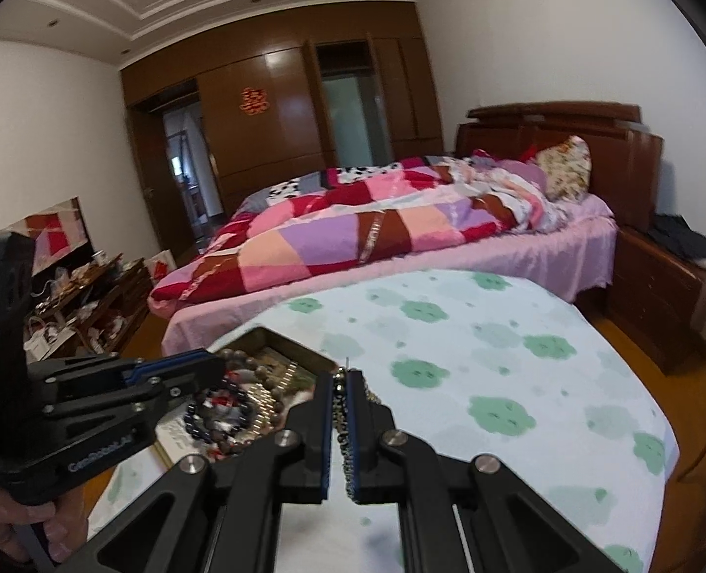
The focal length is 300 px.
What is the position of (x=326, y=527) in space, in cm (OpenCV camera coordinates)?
(-1.8, 18.8, 18.0)

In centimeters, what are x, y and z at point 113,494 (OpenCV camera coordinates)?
(-25.1, 21.7, 18.1)

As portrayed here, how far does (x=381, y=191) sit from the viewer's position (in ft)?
4.072

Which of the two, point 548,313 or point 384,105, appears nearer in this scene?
point 548,313

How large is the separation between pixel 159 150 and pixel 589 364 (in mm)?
4331

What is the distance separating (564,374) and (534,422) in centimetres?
7.8

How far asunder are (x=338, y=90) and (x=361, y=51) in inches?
28.10

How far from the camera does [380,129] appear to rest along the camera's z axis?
3.299 m

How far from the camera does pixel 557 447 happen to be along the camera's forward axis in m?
0.195

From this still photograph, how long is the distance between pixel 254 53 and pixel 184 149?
6.312 ft

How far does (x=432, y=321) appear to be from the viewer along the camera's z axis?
0.399m

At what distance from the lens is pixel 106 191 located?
1987 millimetres

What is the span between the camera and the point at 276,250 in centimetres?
94.5

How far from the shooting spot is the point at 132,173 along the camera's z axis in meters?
2.474

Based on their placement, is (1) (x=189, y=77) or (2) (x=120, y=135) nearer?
(2) (x=120, y=135)

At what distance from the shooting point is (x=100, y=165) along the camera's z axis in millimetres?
1883

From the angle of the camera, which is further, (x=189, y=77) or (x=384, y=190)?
(x=189, y=77)

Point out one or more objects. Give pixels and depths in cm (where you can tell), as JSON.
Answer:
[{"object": "brown bracelet", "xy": [241, 361]}, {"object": "tin", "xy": [265, 341], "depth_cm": 38.8}]
